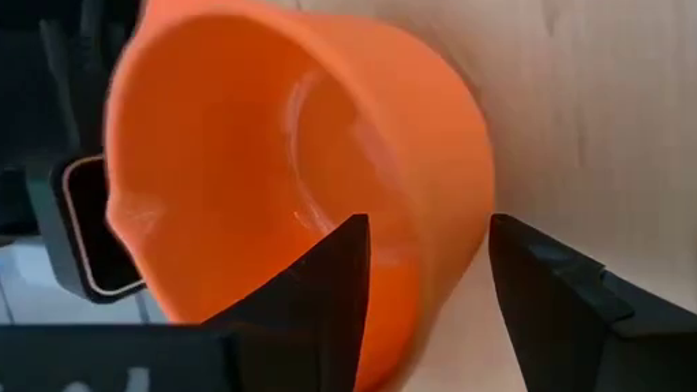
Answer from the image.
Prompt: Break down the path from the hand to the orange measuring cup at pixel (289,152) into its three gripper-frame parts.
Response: Left by 44 millimetres; up by 6 millimetres; forward by 38 millimetres

